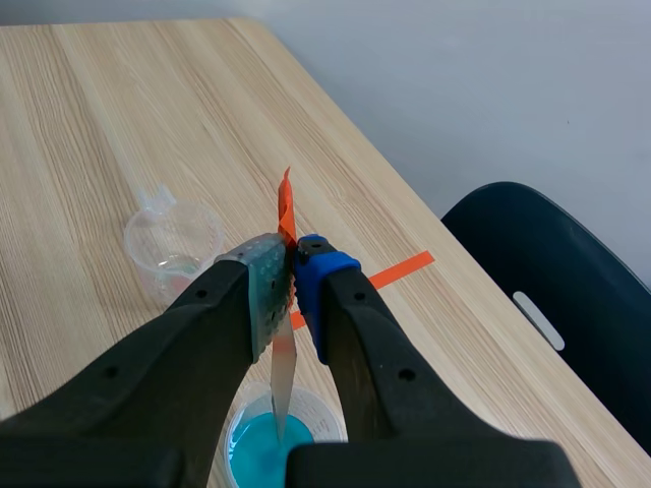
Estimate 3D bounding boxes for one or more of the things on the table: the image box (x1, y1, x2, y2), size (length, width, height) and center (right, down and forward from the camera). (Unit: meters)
- clear plastic cup: [124, 186, 224, 305]; [0.154, 0.099, 0.081]; [-0.168, -0.020, 0.459] m

